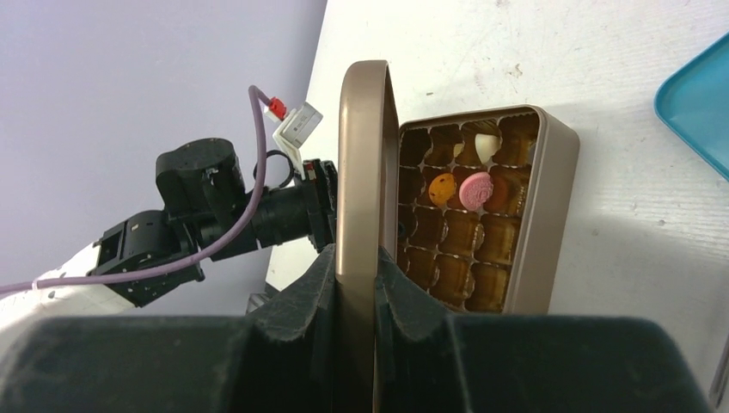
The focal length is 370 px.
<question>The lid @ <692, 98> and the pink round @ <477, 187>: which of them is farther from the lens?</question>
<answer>The pink round</answer>
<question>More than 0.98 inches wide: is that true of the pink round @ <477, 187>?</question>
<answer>Yes</answer>
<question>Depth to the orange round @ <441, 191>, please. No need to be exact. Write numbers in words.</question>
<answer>Fifteen inches</answer>
